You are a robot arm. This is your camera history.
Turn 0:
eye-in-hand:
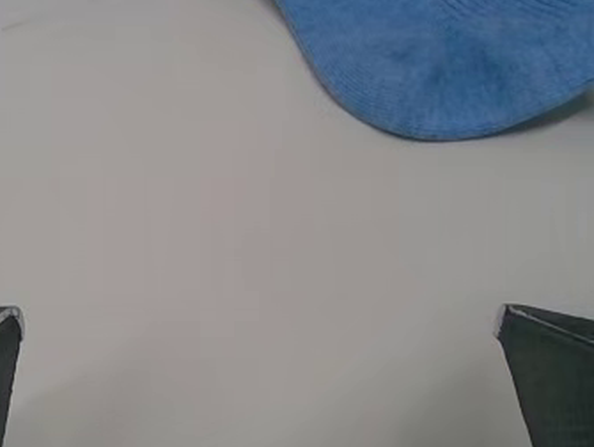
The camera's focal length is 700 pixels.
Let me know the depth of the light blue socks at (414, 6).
Approximately 22.9 cm.
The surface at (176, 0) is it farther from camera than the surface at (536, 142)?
Yes.
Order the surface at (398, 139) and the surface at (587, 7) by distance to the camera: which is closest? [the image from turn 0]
The surface at (398, 139).
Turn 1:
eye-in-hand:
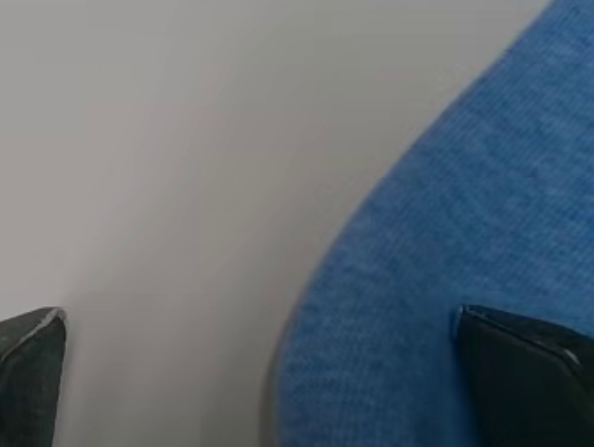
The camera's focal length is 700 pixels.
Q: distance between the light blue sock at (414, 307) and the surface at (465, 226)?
Approximately 1.6 cm.
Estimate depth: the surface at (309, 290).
Approximately 10.3 cm.
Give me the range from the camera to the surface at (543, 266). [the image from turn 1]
Approximately 10.4 cm.
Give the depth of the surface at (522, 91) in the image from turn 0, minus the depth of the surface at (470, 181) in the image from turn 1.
8.3 cm.
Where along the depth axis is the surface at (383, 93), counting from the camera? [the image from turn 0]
Approximately 19.3 cm.
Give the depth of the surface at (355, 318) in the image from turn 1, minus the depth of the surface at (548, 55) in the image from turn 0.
-10.9 cm.
